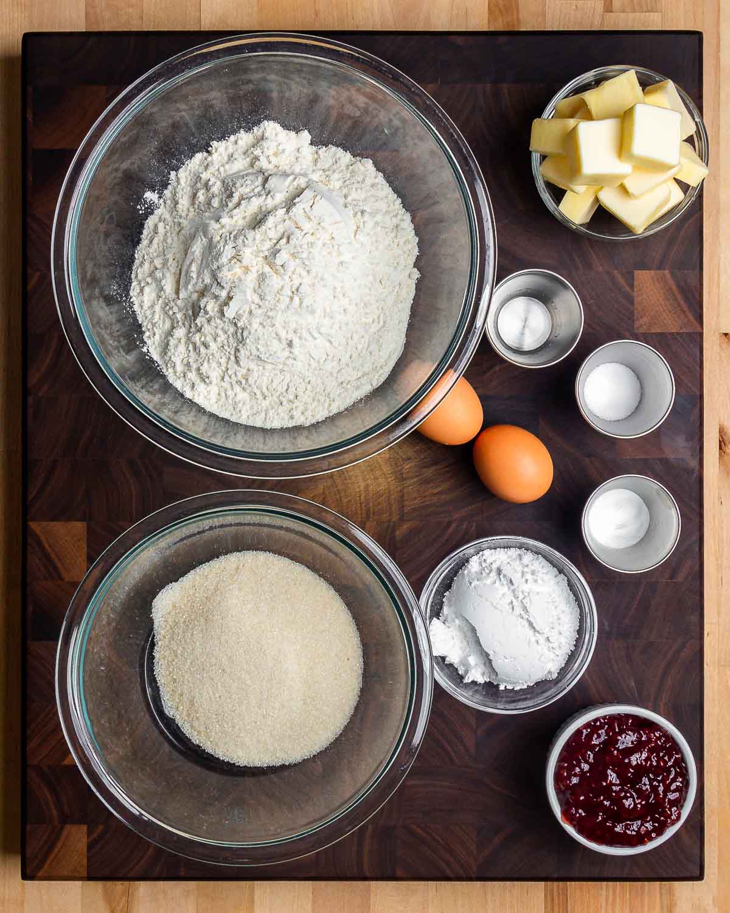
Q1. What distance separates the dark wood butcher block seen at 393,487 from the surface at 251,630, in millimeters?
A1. The Euclidean distance from the dark wood butcher block seen at 393,487 to the surface at 251,630 measures 129mm.

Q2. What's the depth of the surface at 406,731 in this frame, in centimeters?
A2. From the viewpoint of this photo, the surface at 406,731 is 67cm away.

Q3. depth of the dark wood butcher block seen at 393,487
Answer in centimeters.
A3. The camera sees the dark wood butcher block seen at 393,487 at a depth of 71cm.

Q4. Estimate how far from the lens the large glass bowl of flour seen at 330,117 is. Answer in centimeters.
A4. The large glass bowl of flour seen at 330,117 sits 66cm from the camera.

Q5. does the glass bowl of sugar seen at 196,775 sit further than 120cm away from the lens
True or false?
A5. false

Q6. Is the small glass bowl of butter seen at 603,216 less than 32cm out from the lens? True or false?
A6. false

